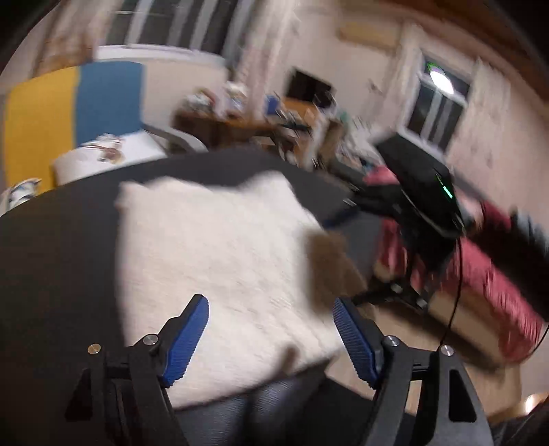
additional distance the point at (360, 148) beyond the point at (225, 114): 120 centimetres
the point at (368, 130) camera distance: 224 centimetres
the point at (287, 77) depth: 176 centimetres
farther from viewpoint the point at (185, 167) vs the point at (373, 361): the point at (185, 167)
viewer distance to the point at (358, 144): 235 centimetres
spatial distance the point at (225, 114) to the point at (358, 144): 190 centimetres
